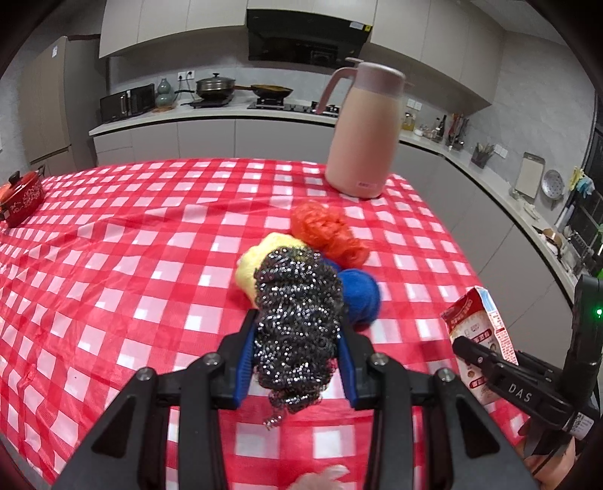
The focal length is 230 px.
Q: Give the depth of the point at (x=237, y=136) relative to the camera.
A. 114.7 inches
B. 55.4 inches
A: B. 55.4 inches
Q: Distance of the point at (x=106, y=340) from the lens?
A. 1.5 inches
B. 3.1 inches
C. 6.7 inches
A: C. 6.7 inches
Q: What is the distance between the camera and the point at (x=483, y=208)?
A. 44.3 inches
B. 25.6 inches
A: A. 44.3 inches
Q: The point at (x=467, y=181) is how far from the camera?
A. 49.0 inches
B. 32.9 inches
A: A. 49.0 inches
Q: What's the as-the-crow-flies distance from the point at (x=229, y=405) to the point at (x=106, y=340)?
A. 18.0 inches
B. 26.5 inches
C. 8.3 inches
D. 12.2 inches
A: C. 8.3 inches
Q: Which has more distance from the camera: the point at (x=353, y=240) or the point at (x=229, y=405)?
A. the point at (x=353, y=240)
B. the point at (x=229, y=405)
A: A. the point at (x=353, y=240)
Q: Between the point at (x=467, y=181) and the point at (x=483, y=208), what's the distance?
A. 26.8 inches
B. 6.1 inches
C. 16.4 inches
D. 10.0 inches
A: D. 10.0 inches
Q: In this picture, how far from the camera is the point at (x=203, y=148)?
A. 27.3 inches
B. 118.9 inches
C. 248.1 inches
D. 57.0 inches
A: D. 57.0 inches
